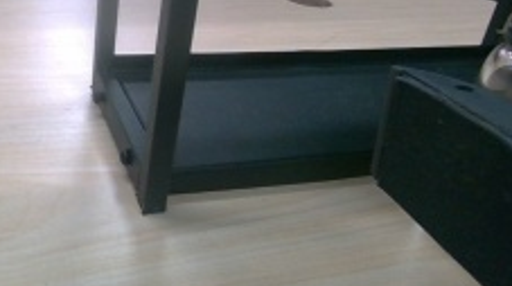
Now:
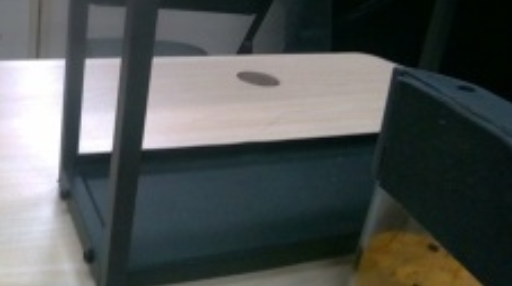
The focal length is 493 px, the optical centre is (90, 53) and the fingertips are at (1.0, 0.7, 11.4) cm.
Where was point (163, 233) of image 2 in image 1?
[212, 136]
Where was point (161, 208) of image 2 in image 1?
[209, 113]
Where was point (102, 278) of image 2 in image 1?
[142, 179]
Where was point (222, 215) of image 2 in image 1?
[276, 122]
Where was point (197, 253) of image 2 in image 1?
[250, 158]
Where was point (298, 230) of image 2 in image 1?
[363, 141]
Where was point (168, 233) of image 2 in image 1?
[217, 137]
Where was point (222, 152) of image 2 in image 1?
[276, 61]
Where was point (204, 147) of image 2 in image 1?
[257, 54]
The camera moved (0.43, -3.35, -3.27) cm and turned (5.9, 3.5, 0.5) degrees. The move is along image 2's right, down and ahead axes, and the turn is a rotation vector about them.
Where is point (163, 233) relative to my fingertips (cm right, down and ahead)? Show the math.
In image 1: (212, 136)
Lens distortion: small
Without the rotation = (212, 136) rotated by (-5.9, -3.5, -0.5) degrees = (184, 187)
Disparity in y = 187 - 233 = -46 px
Pixels from centre = 187 - 53 = 134 px
Depth = (focal length × move down - pixels from centre × move ahead) / disparity = (493 × (-3.35) - 134 × (-3.27)) / (-46) = (-1651.55 - (-438.18)) / (-46) = -1213.37 / (-46) = 26.4 cm
Right of the camera = (x - centre x) × depth / focal length = (163 - 90) × 26.4 / 493 = 3.9 cm
Down from the camera = (y - centre y) × depth / focal length = (233 - 53) × 26.4 / 493 = 9.6 cm
Offset = (right, down, depth) - fingertips = (3.9, 9.6, 26.4) - (1.0, 0.7, 11.4) = (2.9, 8.9, 15.0) cm
Would closing now pinch that exact spot? no
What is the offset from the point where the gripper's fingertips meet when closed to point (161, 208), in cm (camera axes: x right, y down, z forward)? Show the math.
In image 1: (209, 113)
Lens distortion: small
Without the rotation = (209, 113) rotated by (-5.9, -3.5, -0.5) degrees = (180, 163)
Disparity in y = 163 - 208 = -45 px
Pixels from centre = 163 - 53 = 110 px
Depth = (focal length × move down - pixels from centre × move ahead) / disparity = (493 × (-3.35) - 110 × (-3.27)) / (-45) = (-1651.55 - (-359.7)) / (-45) = -1291.85 / (-45) = 28.7 cm
Right of the camera = (x - centre x) × depth / focal length = (161 - 90) × 28.7 / 493 = 4.1 cm
Down from the camera = (y - centre y) × depth / focal length = (208 - 53) × 28.7 / 493 = 9.0 cm
Offset = (right, down, depth) - fingertips = (4.1, 9.0, 28.7) - (1.0, 0.7, 11.4) = (3.1, 8.3, 17.3) cm
Would closing now pinch that exact spot? no
